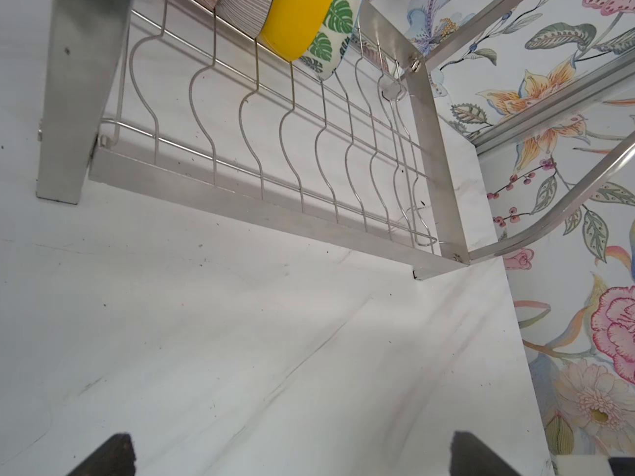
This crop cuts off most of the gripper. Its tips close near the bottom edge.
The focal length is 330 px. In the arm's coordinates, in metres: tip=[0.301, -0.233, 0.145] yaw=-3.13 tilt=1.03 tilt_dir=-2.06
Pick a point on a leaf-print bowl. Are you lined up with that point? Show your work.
Leaf-print bowl: at (322, 57)
Spot straight below the gripper: (153, 431)
Error right in the picture ≈ 0.073 m
Error up in the picture ≈ 0.268 m
Picture right, in the arm's axes = (cos(yaw), sin(yaw)) = (cos(-3.13), sin(-3.13)) = (-1.000, -0.012)
Picture up, in the arm's axes = (-sin(yaw), cos(yaw)) = (0.012, -1.000)
Move = error right * picture right + error up * picture up = 0.073 * (-1.000, -0.012) + 0.268 * (0.012, -1.000) = (-0.070, -0.269) m
New position = tip + move = (0.301, -0.233) + (-0.070, -0.269) = (0.231, -0.502) m
Distance to move = sqrt((-0.070)^2 + (-0.269)^2) = 0.278 m
Lined up (within 0.02 m)? 0.278 >= 0.02, so no
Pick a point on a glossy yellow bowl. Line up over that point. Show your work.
Glossy yellow bowl: at (303, 0)
Spot straight below the gripper: (153, 431)
Error right in the picture ≈ 0.034 m
Error up in the picture ≈ 0.270 m
Picture right, in the arm's axes = (cos(yaw), sin(yaw)) = (cos(-3.13), sin(-3.13)) = (-1.000, -0.012)
Picture up, in the arm's axes = (-sin(yaw), cos(yaw)) = (0.012, -1.000)
Move = error right * picture right + error up * picture up = 0.034 * (-1.000, -0.012) + 0.270 * (0.012, -1.000) = (-0.031, -0.270) m
New position = tip + move = (0.301, -0.233) + (-0.031, -0.270) = (0.270, -0.503) m
Distance to move = sqrt((-0.031)^2 + (-0.270)^2) = 0.272 m
Lined up before moving (within 0.02 m)? 0.272 >= 0.02, so no
